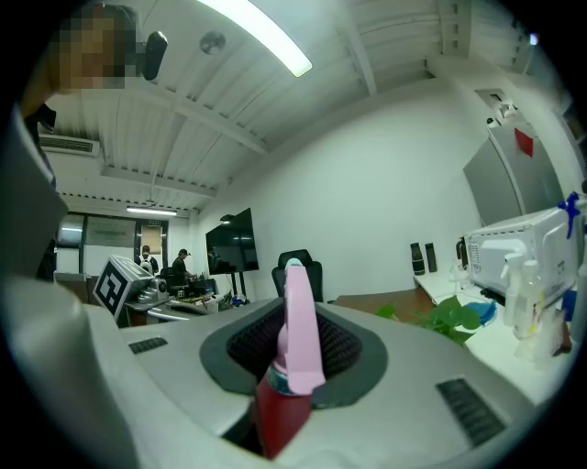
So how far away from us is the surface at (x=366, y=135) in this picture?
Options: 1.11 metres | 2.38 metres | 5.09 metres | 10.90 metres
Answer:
1.11 metres
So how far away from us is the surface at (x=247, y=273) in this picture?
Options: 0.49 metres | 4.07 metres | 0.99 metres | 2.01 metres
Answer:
2.01 metres
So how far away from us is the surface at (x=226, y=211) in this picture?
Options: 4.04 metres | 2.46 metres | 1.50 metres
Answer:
2.46 metres
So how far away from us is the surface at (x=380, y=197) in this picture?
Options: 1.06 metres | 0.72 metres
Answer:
1.06 metres
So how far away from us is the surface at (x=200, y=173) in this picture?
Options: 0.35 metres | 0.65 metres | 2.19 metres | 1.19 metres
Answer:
2.19 metres
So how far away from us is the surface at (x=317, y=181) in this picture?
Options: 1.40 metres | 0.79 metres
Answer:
1.40 metres
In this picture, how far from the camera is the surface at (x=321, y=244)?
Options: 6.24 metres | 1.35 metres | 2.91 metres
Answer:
1.35 metres
